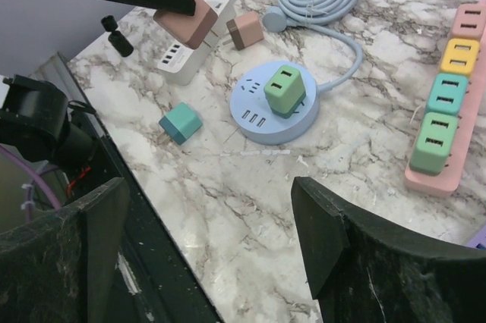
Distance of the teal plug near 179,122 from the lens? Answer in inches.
17.3

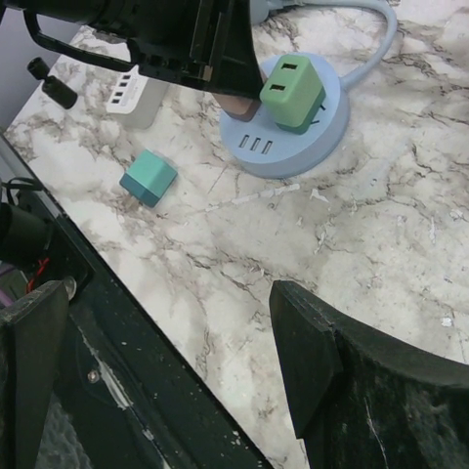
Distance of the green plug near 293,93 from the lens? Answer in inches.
11.9

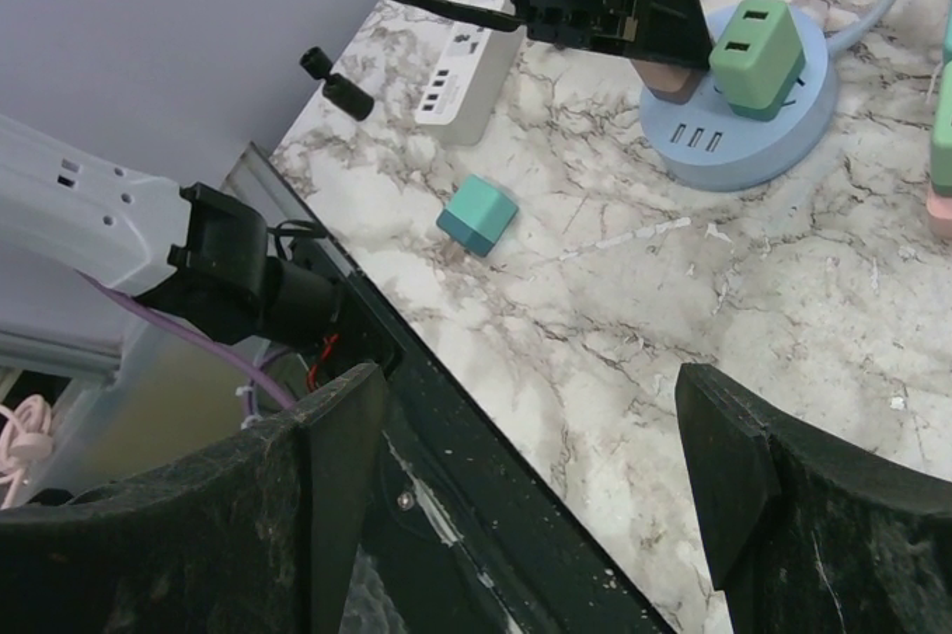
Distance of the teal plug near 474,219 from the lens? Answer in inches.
16.4

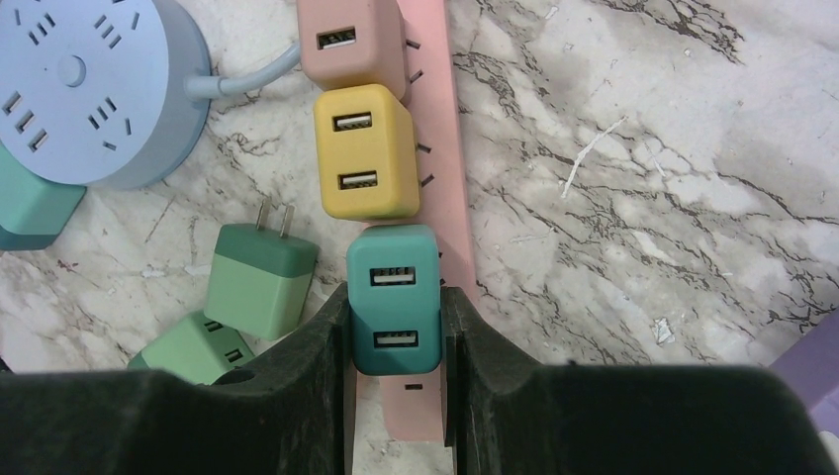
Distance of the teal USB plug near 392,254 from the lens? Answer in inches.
4.6

